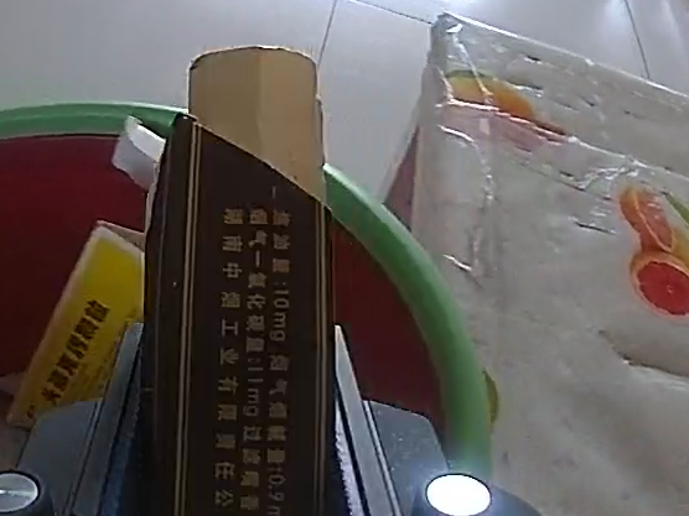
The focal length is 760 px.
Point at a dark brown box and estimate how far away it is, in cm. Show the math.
Position in the image: (236, 261)
Opposite edges: (147, 360), (332, 362)
Size in the image = √((332 - 147)² + (362 - 360)²) = 185 px
True size ≈ 2.4 cm
Distance from the camera = focal length · true size / size in the image = 760 · 2.4 / 185 = 9.9 cm
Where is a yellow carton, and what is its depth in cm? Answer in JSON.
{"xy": [71, 368], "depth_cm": 27.8}
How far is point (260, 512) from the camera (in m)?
0.088
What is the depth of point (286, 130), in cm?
11.1
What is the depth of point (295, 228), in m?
0.105
